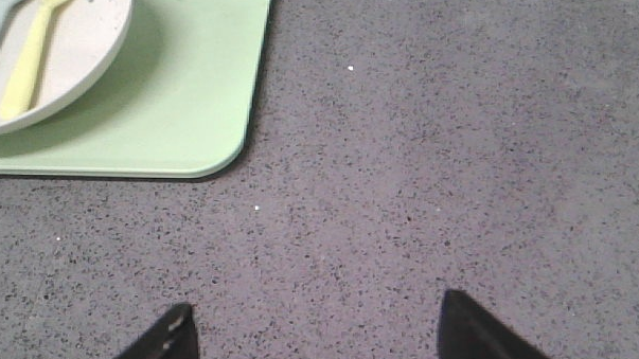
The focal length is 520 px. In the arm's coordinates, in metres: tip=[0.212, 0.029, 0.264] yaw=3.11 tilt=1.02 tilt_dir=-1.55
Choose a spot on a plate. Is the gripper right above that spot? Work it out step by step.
Plate: at (88, 31)
Where the gripper would land: below the picture
Gap right in the picture: about -0.203 m
Gap up in the picture: about 0.331 m
Picture right, in the arm's axes = (cos(yaw), sin(yaw)) = (cos(3.11), sin(3.11)) = (-1.000, 0.032)
Picture up, in the arm's axes = (-sin(yaw), cos(yaw)) = (-0.032, -1.000)
Move = gap right * picture right + gap up * picture up = -0.203 * (-1.000, 0.032) + 0.331 * (-0.032, -1.000) = (0.192, -0.337) m
Target = tip + move = (0.212, 0.029) + (0.192, -0.337) = (0.404, -0.308) m
Distance to move = sqrt(0.192^2 + (-0.337)^2) = 0.388 m
Lined up (within 0.02 m)? 0.388 >= 0.02, so no
